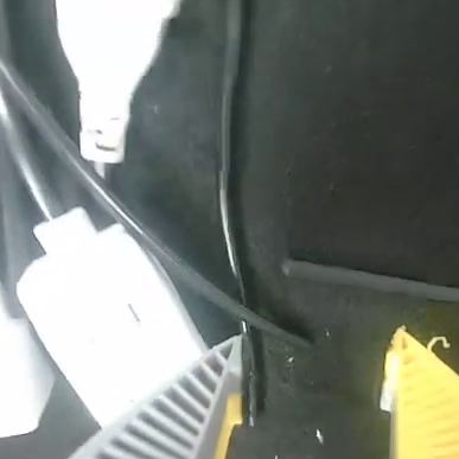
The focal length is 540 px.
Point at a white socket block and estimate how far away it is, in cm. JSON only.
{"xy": [113, 322], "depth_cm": 14.0}
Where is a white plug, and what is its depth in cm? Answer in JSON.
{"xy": [113, 65], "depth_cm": 12.6}
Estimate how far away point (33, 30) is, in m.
0.13
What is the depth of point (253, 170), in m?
0.14
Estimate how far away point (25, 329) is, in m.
0.14
